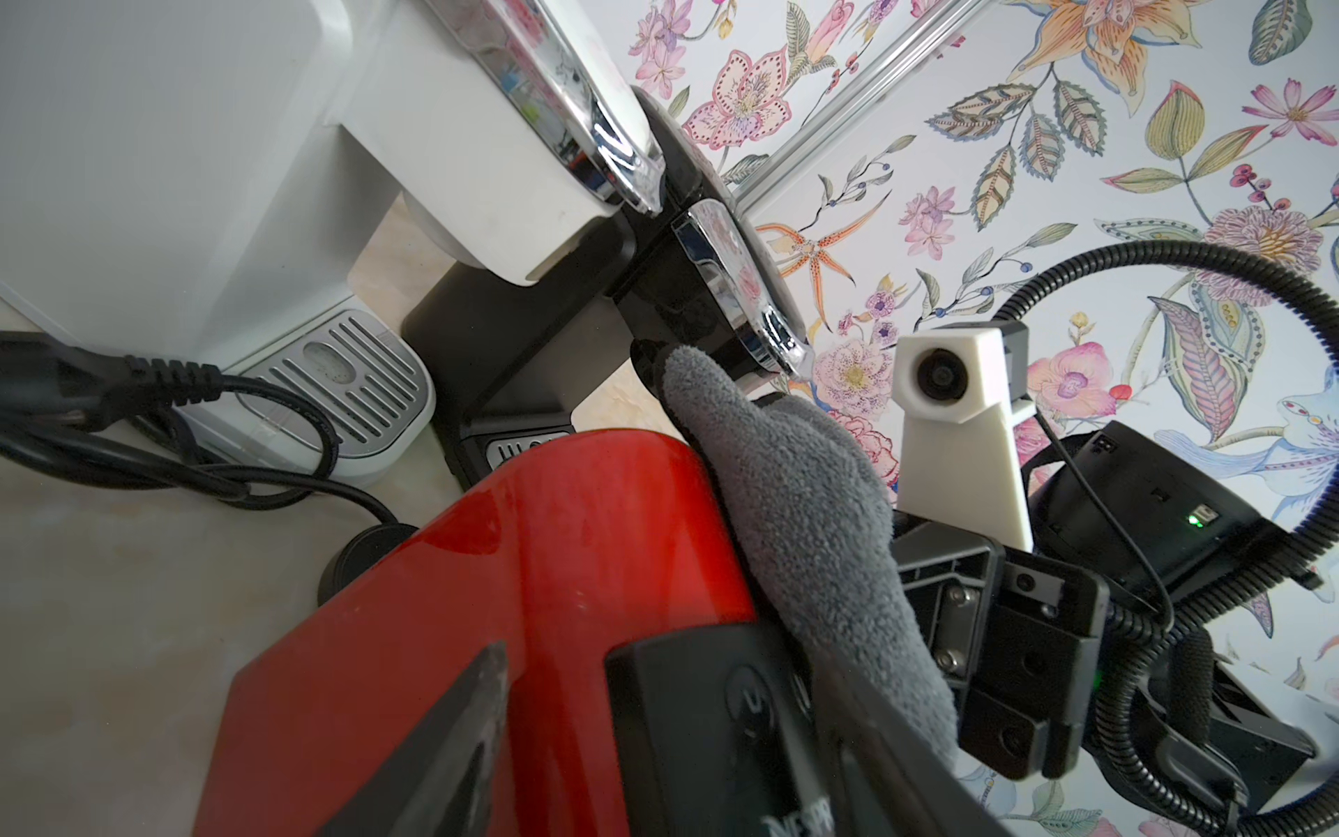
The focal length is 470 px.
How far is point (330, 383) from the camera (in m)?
0.259
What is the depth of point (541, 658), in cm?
9.5
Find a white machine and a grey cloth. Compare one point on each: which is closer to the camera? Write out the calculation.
White machine: at (216, 137), depth ≈ 15.6 cm
Grey cloth: at (802, 486), depth ≈ 11.2 cm
Depths: 11.2 < 15.6
Closer to the camera: grey cloth
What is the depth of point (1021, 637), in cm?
15.5
